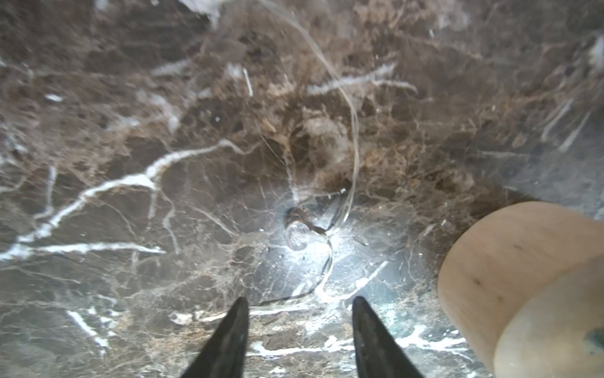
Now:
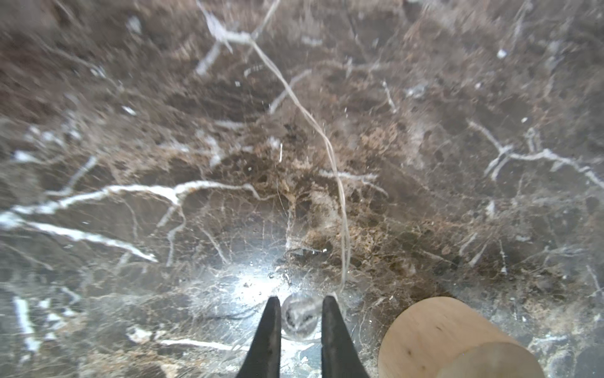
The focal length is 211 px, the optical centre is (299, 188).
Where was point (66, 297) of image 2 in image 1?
[105, 302]
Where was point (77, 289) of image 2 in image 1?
[110, 293]
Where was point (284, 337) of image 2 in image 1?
[323, 291]
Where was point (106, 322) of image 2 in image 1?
[149, 314]
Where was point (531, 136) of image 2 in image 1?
out of view
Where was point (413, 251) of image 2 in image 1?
[467, 156]
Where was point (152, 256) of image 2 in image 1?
[158, 248]
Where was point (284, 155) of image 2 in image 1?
[253, 84]
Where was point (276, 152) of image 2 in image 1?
[242, 84]
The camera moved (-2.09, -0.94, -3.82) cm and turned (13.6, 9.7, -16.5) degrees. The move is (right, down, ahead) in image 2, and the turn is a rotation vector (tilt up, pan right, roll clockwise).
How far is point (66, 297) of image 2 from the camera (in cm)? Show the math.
Same point in image 1: (105, 302)
Lens distortion: small, but non-square pixels can throw off triangulation
Depth by eye ≈ 14.7 cm
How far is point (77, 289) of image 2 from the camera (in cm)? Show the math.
Same point in image 1: (110, 293)
Lens distortion: small, but non-square pixels can throw off triangulation
Depth by eye ≈ 14.7 cm
